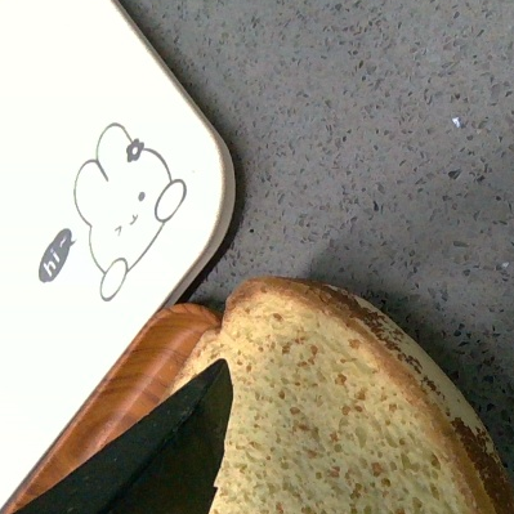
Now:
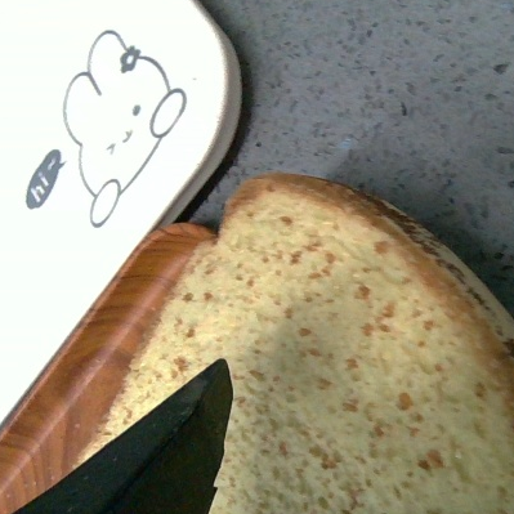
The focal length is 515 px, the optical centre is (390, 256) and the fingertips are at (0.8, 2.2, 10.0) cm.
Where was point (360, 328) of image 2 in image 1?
[340, 409]
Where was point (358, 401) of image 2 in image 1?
[340, 468]
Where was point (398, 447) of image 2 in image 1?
[373, 507]
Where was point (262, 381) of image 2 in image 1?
[260, 451]
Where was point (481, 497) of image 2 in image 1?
out of view
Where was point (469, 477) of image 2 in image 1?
out of view
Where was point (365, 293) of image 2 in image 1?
[342, 379]
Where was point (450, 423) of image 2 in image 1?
[412, 486]
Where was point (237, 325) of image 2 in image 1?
[238, 402]
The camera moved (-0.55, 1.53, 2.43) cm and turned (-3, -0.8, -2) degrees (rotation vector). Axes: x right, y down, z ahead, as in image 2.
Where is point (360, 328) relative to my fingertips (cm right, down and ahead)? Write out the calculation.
In image 1: (340, 409)
Lens distortion: small
Corrected for the turn = (340, 409) rotated by (3, 0.8, 2) degrees = (343, 378)
Shift in y = 378 - 328 = 50 px
Pixels from centre = 378 - 256 = 122 px
Depth = (focal length * move down - pixels from centre * move ahead) / shift = (515 * 1.53 - 122 * 2.43) / 50 = (787.95 - 296.46) / 50 = 491.49 / 50 = 9.8 cm
Right of the camera = (x - centre x) * depth / focal length = (360 - 390) * 9.8 / 515 = -0.6 cm
Down from the camera = (y - centre y) * depth / focal length = (328 - 256) * 9.8 / 515 = 1.4 cm
Offset = (right, down, depth) - fingertips = (-0.6, 1.4, 9.8) - (0.8, 2.2, 10.0) = (-1.4, -0.8, -0.2) cm
Would the fingertips close on that exact spot? yes
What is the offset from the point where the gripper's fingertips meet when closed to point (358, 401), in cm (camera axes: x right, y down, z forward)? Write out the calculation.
In image 1: (340, 468)
Lens distortion: small
Corrected for the turn = (340, 468) rotated by (3, 0.8, 2) degrees = (341, 435)
Shift in y = 435 - 401 = 34 px
Pixels from centre = 435 - 256 = 179 px
Depth = (focal length * move down - pixels from centre * move ahead) / shift = (515 * 1.53 - 179 * 2.43) / 34 = (787.95 - 434.97) / 34 = 352.98 / 34 = 10.4 cm
Right of the camera = (x - centre x) * depth / focal length = (358 - 390) * 10.4 / 515 = -0.6 cm
Down from the camera = (y - centre y) * depth / focal length = (401 - 256) * 10.4 / 515 = 2.9 cm
Offset = (right, down, depth) - fingertips = (-0.6, 2.9, 10.4) - (0.8, 2.2, 10.0) = (-1.4, 0.7, 0.4) cm
Would the fingertips close on that exact spot? yes
